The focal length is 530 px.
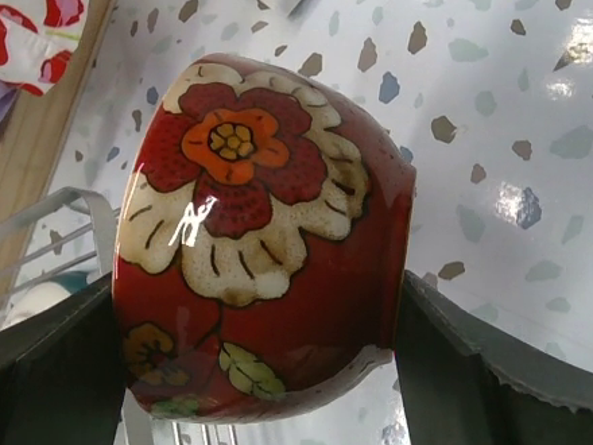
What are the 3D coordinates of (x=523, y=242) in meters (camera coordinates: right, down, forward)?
(0.110, 0.009, 0.255)

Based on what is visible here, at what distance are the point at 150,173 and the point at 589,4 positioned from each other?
0.24 metres

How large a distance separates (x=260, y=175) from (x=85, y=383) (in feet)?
0.18

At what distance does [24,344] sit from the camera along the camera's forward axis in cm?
9.1

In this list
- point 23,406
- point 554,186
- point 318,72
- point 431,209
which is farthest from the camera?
point 318,72

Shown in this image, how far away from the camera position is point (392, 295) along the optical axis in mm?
130

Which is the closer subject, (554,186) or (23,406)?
(23,406)

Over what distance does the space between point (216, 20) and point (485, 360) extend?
0.35 metres

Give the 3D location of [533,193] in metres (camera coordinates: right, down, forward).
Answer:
(0.115, -0.014, 0.255)

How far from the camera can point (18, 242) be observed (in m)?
0.45

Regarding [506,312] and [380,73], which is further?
[380,73]

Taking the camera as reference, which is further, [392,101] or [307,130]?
[392,101]

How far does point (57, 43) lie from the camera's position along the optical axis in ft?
0.87

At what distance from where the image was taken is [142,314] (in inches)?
4.68

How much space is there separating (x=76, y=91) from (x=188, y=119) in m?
0.37

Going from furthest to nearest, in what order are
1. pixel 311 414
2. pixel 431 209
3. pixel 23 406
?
pixel 311 414, pixel 431 209, pixel 23 406

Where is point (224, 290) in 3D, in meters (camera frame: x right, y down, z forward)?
(-0.016, 0.015, 0.115)

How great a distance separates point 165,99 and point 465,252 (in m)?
0.19

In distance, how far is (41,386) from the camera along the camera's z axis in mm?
90

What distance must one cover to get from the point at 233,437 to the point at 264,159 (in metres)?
0.25

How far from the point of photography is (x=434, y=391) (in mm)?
107

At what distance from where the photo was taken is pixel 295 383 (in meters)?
0.13

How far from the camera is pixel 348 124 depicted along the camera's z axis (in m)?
0.13
